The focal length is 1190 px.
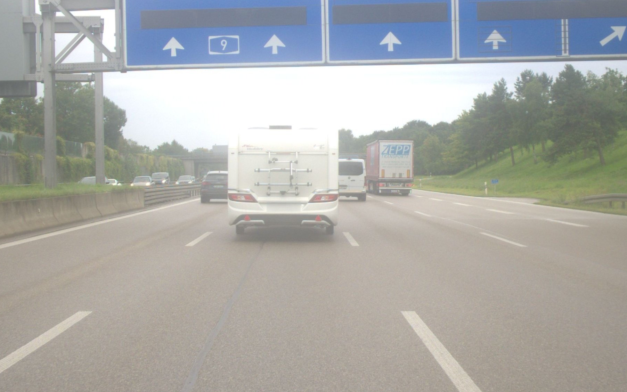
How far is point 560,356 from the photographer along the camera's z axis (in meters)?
10.1

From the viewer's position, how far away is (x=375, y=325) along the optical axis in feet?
39.6

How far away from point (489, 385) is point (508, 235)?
67.3 ft

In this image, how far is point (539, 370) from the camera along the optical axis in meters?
9.30

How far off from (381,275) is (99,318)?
6132 mm

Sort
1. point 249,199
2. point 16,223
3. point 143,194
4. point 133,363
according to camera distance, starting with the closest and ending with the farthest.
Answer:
point 133,363 < point 249,199 < point 16,223 < point 143,194

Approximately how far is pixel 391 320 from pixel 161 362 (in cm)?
349

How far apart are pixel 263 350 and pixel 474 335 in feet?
7.16

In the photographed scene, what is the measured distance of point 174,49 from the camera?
135 ft

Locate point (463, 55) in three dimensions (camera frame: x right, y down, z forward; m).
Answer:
(5.12, -4.77, 40.74)

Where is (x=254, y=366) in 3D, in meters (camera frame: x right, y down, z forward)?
(-0.46, 1.34, 9.44)

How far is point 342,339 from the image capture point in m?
11.0

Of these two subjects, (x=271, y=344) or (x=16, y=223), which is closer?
(x=271, y=344)

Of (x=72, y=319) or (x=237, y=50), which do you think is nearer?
(x=72, y=319)

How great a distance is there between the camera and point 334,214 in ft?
81.7

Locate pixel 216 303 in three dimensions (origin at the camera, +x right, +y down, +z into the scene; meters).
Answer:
(-1.15, 1.26, 14.06)

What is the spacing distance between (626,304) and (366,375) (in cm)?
595

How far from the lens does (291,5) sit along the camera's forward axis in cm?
4096

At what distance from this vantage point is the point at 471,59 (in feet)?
134

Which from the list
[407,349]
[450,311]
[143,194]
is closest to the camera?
[407,349]

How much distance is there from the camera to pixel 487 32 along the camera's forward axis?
40.7m

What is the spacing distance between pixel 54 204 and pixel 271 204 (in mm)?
9249

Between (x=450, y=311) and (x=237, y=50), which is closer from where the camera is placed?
(x=450, y=311)
